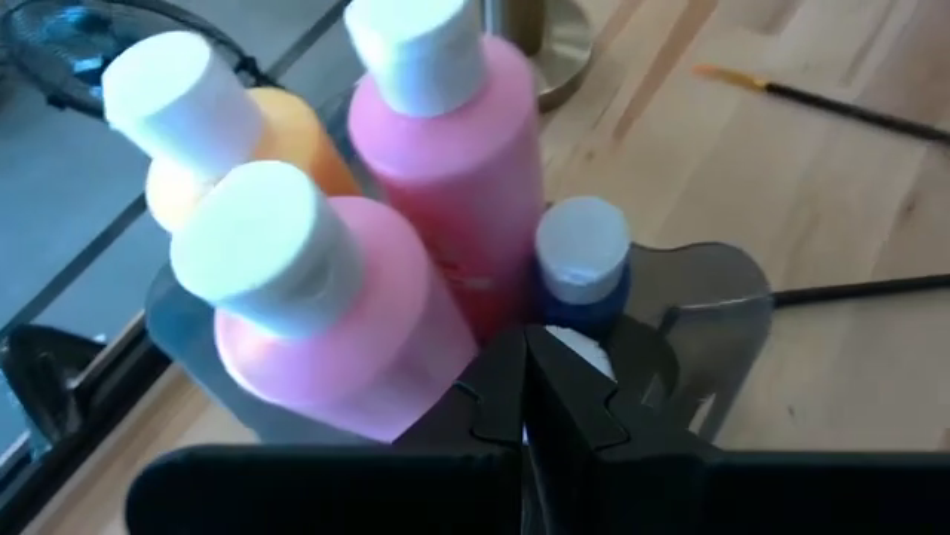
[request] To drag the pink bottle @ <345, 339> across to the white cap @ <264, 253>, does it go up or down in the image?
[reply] up
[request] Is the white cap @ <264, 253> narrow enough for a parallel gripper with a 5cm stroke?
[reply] yes
